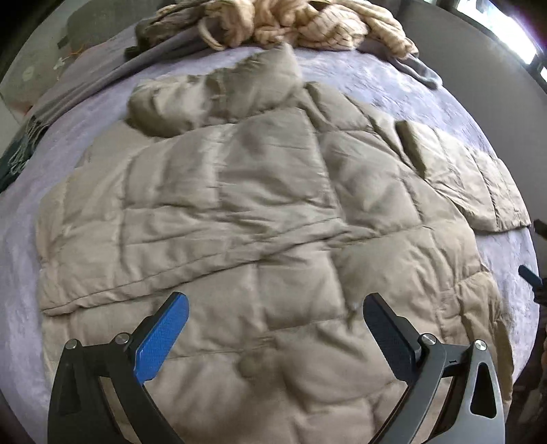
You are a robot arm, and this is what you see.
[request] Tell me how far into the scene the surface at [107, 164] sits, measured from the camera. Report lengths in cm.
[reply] 17.1 cm
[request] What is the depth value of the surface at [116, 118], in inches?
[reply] 10.0 in
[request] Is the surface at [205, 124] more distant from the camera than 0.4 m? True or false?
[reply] False
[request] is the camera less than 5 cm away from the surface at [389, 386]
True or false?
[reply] False
